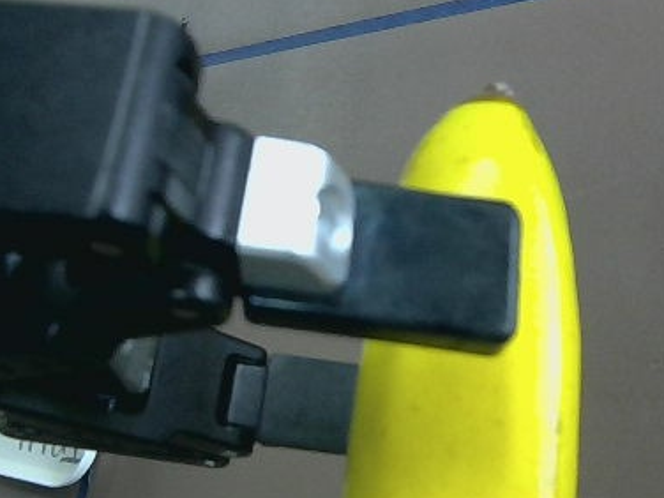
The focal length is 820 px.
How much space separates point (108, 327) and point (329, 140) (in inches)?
15.98

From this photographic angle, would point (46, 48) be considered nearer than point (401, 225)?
Yes

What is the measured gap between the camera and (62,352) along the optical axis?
12.8 centimetres

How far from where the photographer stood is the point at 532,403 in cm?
12.9

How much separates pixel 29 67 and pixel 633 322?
0.330m

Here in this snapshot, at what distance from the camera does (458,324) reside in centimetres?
11.3

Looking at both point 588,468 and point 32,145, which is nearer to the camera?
point 32,145

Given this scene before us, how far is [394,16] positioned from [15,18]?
1.437ft

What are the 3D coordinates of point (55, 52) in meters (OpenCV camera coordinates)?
(-0.031, -0.022, 0.096)

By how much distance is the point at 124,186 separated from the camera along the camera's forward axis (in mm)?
91

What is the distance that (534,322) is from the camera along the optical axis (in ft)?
0.441

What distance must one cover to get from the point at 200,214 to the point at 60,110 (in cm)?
2.0

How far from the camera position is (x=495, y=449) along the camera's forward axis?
12.8cm

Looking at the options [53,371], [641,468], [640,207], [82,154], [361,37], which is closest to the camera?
[82,154]

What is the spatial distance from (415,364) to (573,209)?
29.1cm

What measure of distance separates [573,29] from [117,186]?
1.285 feet

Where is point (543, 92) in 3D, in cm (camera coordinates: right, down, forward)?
(11.2, -8.3, 43.4)

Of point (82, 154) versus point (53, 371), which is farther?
point (53, 371)

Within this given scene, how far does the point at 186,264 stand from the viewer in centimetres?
10.6

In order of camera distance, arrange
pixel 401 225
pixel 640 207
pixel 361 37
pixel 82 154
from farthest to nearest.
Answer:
pixel 361 37
pixel 640 207
pixel 401 225
pixel 82 154

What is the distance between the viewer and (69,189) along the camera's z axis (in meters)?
0.091

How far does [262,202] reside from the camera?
4.15 inches

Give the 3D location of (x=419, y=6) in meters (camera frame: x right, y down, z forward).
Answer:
(0.053, -0.147, 0.503)
